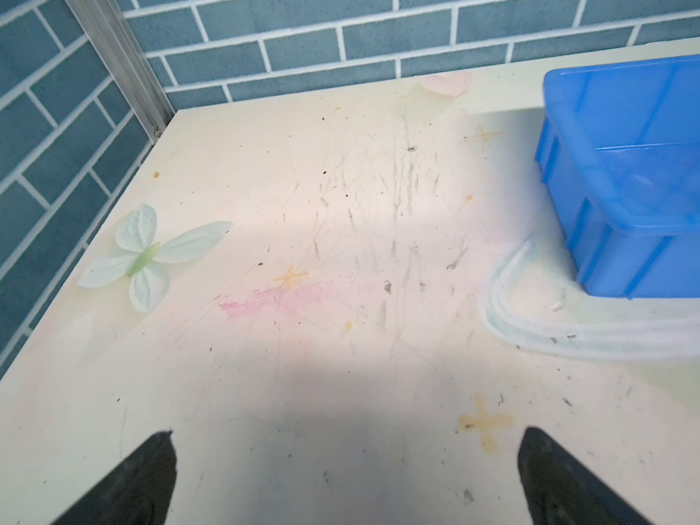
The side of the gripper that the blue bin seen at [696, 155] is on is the right.
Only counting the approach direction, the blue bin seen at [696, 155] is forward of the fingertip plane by 172 millimeters.
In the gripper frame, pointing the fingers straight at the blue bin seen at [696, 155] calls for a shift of 244 millimeters right and 22 millimeters up.
